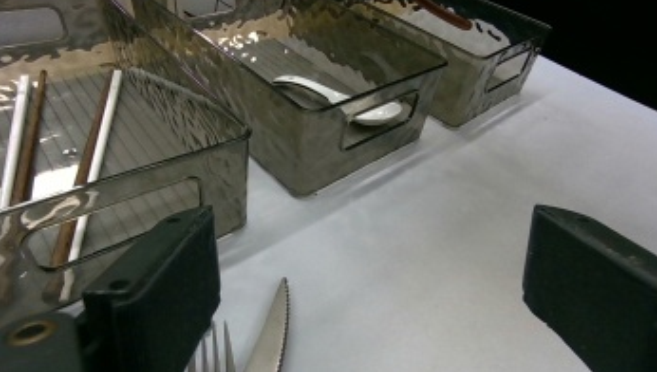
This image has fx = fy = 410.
Input: the camera and the serrated knife located at 264,361 less than 100 millimetres apart? Answer yes or no.
Output: No.
Input: the camera and the spot at pixel 561,192 less than 240 millimetres apart? Answer yes or no.
Output: No.
Input: the camera and the spot at pixel 187,131 less than 400 millimetres apart? Answer yes or no.
Output: Yes.
Input: the camera and the spot at pixel 515,338 less than 370 millimetres apart? Answer yes or no.
Output: Yes.
